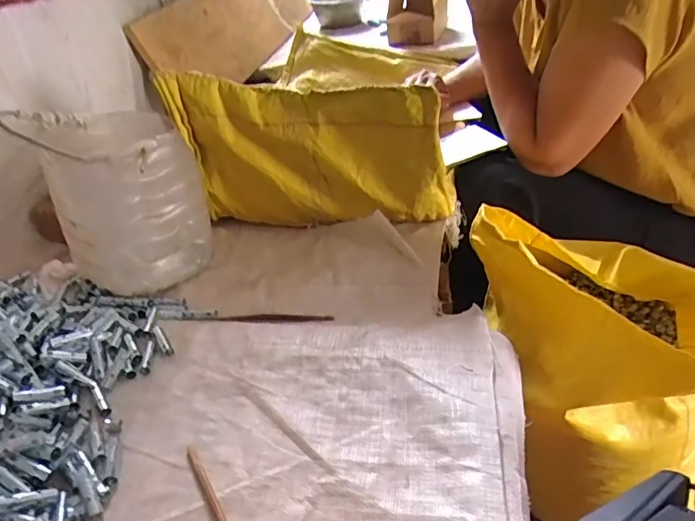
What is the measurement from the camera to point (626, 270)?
61.4 cm

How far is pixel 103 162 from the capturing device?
0.50m

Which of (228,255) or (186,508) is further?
(228,255)

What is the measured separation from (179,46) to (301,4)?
0.41 m

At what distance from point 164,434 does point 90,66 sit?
1.804 feet

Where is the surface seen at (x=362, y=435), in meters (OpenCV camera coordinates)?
(0.012, 0.143, 0.416)

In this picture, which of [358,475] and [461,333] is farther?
[461,333]

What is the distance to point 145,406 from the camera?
1.520 feet

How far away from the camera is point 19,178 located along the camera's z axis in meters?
0.65

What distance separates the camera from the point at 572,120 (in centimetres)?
66.9

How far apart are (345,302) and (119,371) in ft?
0.77

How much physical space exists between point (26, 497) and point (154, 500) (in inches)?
3.43

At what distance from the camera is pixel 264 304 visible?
0.58 meters

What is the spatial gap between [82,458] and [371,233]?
36.8 cm

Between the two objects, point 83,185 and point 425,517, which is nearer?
point 425,517

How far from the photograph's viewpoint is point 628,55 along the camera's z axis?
586mm

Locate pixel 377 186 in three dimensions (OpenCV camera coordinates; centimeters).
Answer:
(3.5, -8.6, 60.9)

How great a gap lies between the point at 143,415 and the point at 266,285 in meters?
0.20

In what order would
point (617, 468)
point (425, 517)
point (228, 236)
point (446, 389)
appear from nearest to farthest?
point (425, 517) < point (446, 389) < point (617, 468) < point (228, 236)

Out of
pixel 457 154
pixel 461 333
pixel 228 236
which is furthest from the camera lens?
pixel 457 154

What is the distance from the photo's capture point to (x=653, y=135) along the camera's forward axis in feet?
2.30

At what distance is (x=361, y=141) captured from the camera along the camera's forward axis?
1.889ft

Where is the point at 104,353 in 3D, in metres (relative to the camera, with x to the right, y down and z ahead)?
(-0.237, 0.091, 0.507)
